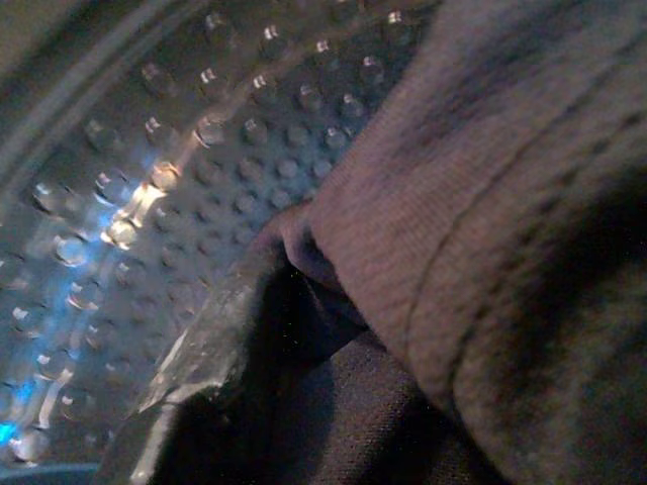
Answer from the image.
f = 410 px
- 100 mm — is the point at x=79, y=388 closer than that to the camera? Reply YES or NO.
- NO
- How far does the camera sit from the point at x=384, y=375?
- ~68 mm
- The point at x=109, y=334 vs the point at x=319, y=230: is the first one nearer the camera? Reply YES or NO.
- NO
